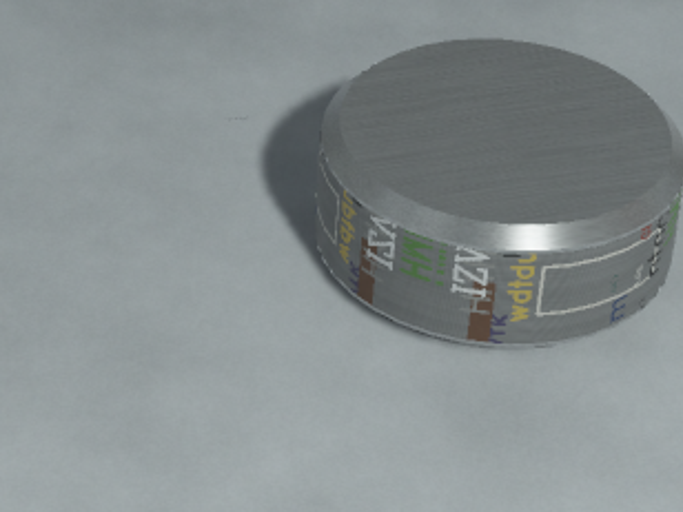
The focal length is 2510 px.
Depth of the can at column 497, row 193 from the viewer in m? Round it.
0.56 m
From the viewpoint of this shot, is the point at column 595, row 211 under 0.4 m away?
no
What distance separates the point at column 174, row 386 from the camera in m? Round it.
0.55 m
